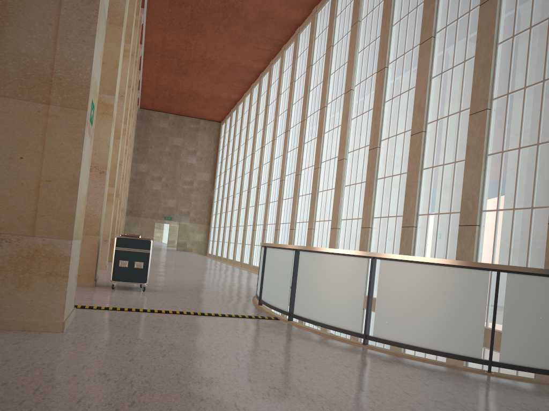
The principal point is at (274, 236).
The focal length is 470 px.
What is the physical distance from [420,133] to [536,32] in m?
5.22

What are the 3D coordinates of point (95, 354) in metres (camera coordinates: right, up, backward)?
(-2.40, -1.57, -6.35)

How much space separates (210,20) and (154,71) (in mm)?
13744

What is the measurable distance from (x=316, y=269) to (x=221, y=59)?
35037 mm

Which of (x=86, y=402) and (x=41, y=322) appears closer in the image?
(x=86, y=402)

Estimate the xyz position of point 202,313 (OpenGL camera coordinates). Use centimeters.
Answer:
(-161, -172, -1061)

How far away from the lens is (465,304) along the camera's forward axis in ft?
25.8

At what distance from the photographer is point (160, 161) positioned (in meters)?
60.3

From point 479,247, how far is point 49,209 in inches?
459

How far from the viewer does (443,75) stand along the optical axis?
54.7 feet

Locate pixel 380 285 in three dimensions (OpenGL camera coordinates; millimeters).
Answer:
(1964, -910, -8800)

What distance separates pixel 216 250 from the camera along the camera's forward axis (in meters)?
55.3

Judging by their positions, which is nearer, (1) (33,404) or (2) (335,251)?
(1) (33,404)

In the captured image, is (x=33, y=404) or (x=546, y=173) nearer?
(x=33, y=404)

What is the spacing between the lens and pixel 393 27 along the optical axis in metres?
20.5

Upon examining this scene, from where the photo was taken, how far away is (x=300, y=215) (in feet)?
96.1

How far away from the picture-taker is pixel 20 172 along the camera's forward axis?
23.9ft

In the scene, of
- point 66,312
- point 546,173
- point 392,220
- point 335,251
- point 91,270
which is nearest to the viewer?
point 66,312

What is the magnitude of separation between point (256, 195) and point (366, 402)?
35834 millimetres

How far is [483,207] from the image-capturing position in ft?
46.1

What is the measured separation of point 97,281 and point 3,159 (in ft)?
27.0

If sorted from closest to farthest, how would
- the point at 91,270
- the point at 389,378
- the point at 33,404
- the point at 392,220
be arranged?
1. the point at 33,404
2. the point at 389,378
3. the point at 91,270
4. the point at 392,220

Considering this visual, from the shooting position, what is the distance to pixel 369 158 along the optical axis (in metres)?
21.1
